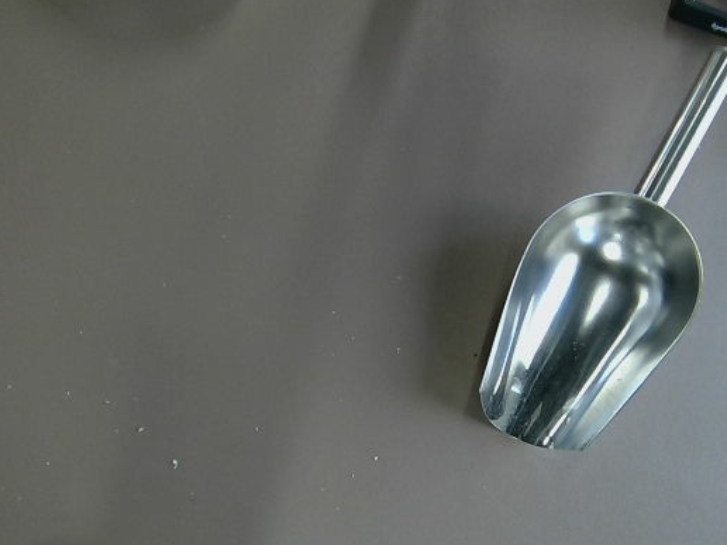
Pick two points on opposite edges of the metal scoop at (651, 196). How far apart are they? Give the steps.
True size ≈ 23.5 cm
Opposite edges: (529, 442), (725, 49)
Size in the image = √((725 − 529)² + (442 − 49)²) = 439 px
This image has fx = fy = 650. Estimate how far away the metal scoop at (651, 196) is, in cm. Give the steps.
Distance from the camera = focal length × true size / size in the image = 650 × 23.5 / 439 = 34.8 cm
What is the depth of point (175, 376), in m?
0.371
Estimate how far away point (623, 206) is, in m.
0.348
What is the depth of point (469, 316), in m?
0.383
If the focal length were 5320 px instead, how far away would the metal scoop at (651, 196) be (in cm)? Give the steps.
Distance from the camera = focal length × true size / size in the image = 5320 × 23.5 / 439 = 284.8 cm
